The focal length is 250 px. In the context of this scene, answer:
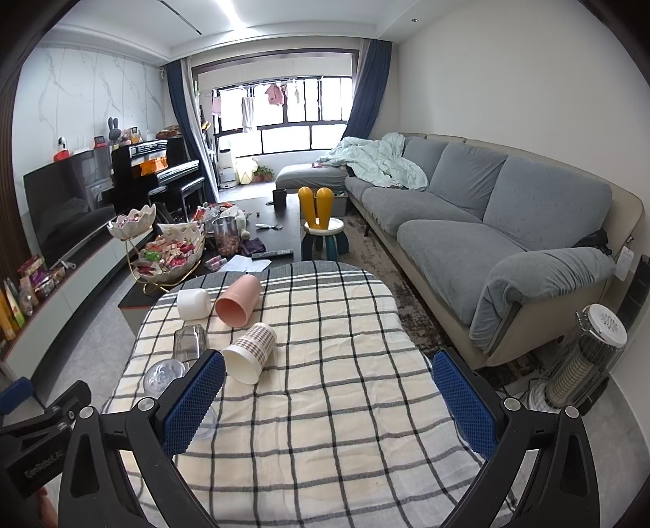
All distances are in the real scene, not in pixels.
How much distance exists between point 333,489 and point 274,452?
9.4 centimetres

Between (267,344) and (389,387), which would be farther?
(267,344)

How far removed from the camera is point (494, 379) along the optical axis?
822 mm

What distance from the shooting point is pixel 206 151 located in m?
2.974

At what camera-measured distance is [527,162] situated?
95.1 centimetres

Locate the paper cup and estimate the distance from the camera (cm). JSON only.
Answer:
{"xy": [250, 352], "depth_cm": 35.2}

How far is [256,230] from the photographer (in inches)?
45.51

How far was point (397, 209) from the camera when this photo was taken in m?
1.361

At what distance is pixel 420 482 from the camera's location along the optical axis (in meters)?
0.223

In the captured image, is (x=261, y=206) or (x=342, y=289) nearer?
(x=342, y=289)

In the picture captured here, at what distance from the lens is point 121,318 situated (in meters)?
1.212

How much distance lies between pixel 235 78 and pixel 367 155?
2.903 meters

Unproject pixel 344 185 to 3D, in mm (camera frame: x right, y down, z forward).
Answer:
(170, -977, 2479)

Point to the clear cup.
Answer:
[162,375]

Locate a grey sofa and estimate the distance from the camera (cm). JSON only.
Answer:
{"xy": [487, 219], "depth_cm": 125.9}

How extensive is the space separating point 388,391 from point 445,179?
1821mm

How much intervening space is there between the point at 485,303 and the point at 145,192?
8.946 ft

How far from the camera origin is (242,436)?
0.290 meters

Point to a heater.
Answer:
[585,358]

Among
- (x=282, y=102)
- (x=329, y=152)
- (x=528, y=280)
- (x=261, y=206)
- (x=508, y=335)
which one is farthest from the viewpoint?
(x=282, y=102)

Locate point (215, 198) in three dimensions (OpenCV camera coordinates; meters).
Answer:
(-1.576, -1.139, 3.129)
